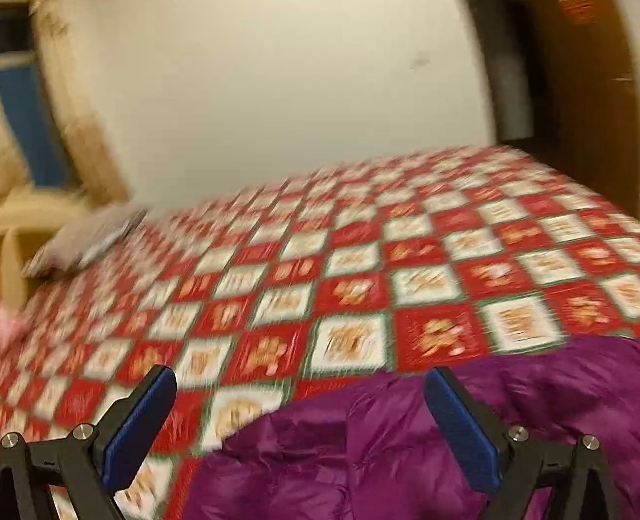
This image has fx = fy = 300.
| camera-nearest of point (121, 363) and point (308, 373) | point (308, 373) |
| camera range to point (160, 54) (m) | 1.451 |
| foreground pick, point (549, 193) vs point (248, 436) | point (248, 436) |
| distance point (308, 373) to point (369, 181) (m) | 0.648 |
| camera depth of point (422, 400) (m) | 0.195 |
